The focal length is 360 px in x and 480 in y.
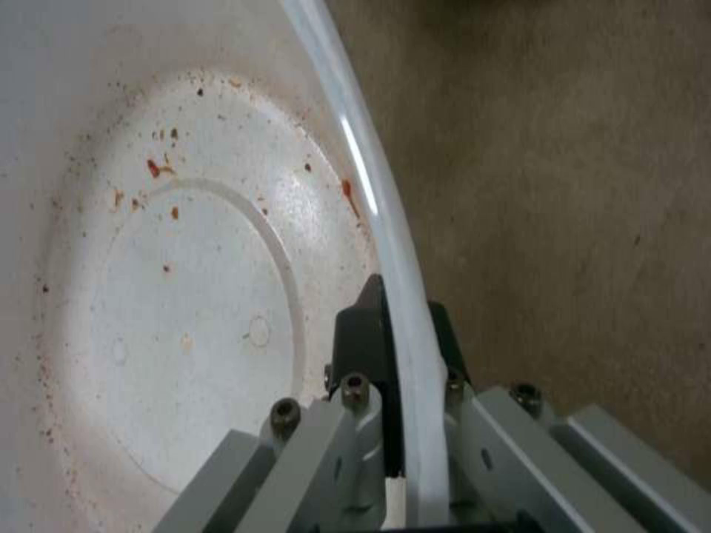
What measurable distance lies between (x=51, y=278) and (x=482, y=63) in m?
0.62

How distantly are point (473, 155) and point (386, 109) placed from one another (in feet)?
0.56

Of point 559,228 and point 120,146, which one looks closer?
point 120,146

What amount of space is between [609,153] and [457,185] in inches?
9.48

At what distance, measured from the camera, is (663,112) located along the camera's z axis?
1.773 ft

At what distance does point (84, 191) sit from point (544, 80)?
2.095ft

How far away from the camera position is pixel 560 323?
65.0cm

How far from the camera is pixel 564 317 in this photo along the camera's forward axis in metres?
0.65

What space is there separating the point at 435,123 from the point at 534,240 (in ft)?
0.78

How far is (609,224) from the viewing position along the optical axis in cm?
59.7

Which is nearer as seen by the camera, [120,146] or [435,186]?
[120,146]

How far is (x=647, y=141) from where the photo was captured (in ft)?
1.83

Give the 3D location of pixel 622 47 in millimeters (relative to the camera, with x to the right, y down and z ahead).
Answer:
(411, -252, 544)

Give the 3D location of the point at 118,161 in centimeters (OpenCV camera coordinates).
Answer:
(-12.9, -4.3, 19.7)

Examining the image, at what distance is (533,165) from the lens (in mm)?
618

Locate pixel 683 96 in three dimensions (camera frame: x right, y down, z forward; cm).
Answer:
(48.9, -18.9, 52.9)

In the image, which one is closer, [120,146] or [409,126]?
[120,146]

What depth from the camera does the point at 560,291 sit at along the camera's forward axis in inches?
25.23

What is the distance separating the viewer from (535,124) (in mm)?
605

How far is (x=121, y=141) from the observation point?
7.68 inches

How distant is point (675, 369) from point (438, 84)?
1.735 feet
